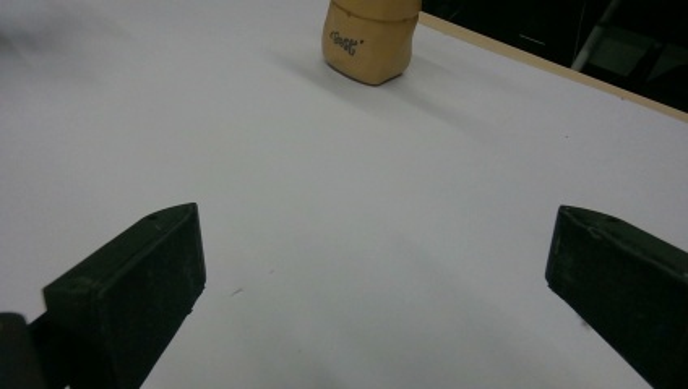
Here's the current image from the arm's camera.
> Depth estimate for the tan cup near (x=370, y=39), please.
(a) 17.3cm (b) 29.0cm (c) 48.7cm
(b)
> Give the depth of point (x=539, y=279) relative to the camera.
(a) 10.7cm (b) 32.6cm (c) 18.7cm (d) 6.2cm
(c)
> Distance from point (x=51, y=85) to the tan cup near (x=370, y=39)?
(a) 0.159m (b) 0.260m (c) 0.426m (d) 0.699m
(b)
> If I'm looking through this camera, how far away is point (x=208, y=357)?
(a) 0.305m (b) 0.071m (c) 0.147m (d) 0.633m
(c)
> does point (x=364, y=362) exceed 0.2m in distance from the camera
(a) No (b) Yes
(a)
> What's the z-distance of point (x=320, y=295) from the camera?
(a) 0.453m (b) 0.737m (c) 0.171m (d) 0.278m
(c)
